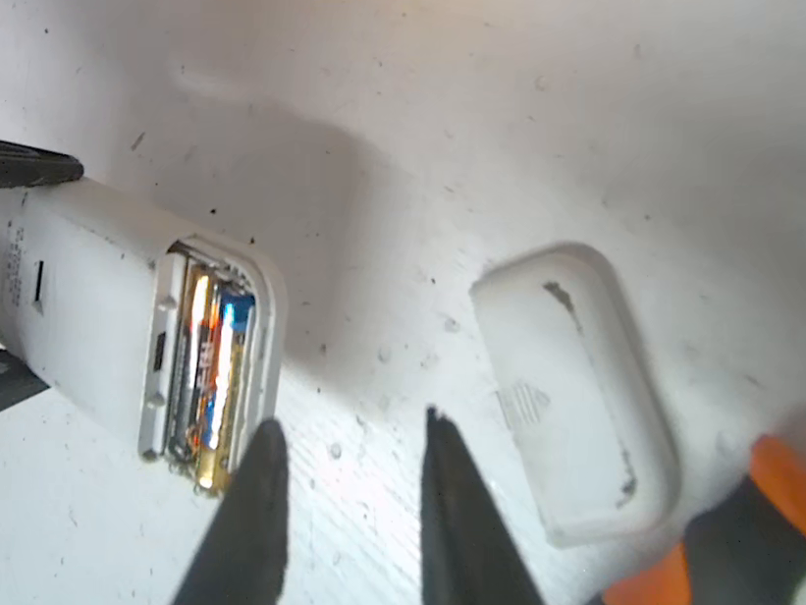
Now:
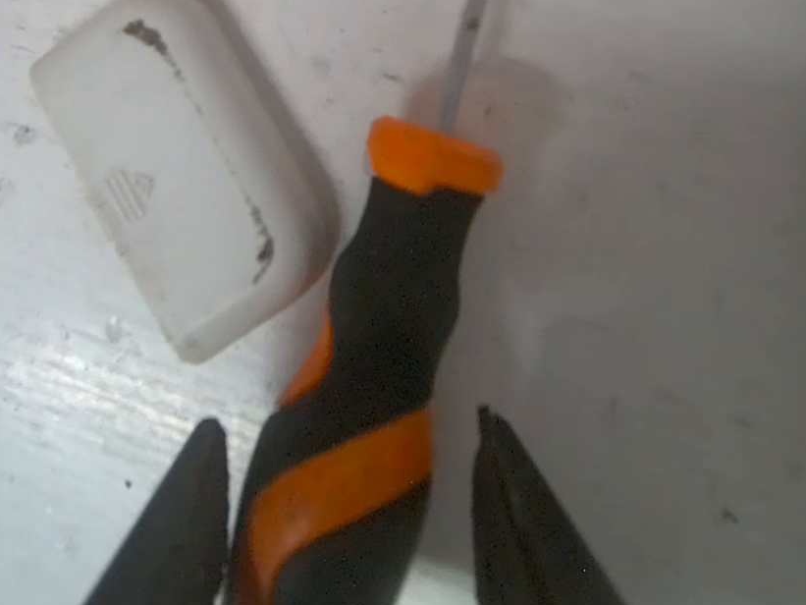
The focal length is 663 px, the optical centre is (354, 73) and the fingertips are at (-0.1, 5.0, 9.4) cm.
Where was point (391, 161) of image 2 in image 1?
[769, 483]
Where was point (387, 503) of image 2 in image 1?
out of view
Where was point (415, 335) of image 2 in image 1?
out of view
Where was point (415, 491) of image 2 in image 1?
out of view
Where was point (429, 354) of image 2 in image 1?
out of view
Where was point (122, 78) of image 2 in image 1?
[537, 318]
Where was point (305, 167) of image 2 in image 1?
[667, 428]
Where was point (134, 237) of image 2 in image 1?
[527, 435]
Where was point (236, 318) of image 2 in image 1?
[598, 529]
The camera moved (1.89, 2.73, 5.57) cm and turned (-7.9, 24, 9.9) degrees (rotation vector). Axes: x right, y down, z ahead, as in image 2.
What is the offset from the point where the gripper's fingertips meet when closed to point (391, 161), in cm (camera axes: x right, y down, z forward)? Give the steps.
In image 1: (769, 483)
Lens distortion: small, but non-square pixels can throw off triangulation
Depth ≈ 9.3 cm
Right of the camera = (x - centre x) × depth / focal length = (391 - 354) × 9.3 / 663 = 0.5 cm
Down from the camera = (y - centre y) × depth / focal length = (161 - 73) × 9.3 / 663 = 1.2 cm
From the fingertips = (right, down, depth) - fingertips = (0.5, 1.2, 9.3) - (-0.1, 5.0, 9.4) = (0.6, -3.8, -0.1) cm
Between the fingers? no
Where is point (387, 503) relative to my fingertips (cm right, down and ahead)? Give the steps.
In image 1: out of view, so can't triangulate
Depth ≈ 8.4 cm
Right of the camera ≈ 0.4 cm
Down from the camera ≈ 5.1 cm
From the fingertips = (right, down, depth) - fingertips = (0.4, 5.1, 8.4) - (-0.1, 5.0, 9.4) = (0.5, 0.1, -1.0) cm
Between the fingers? yes
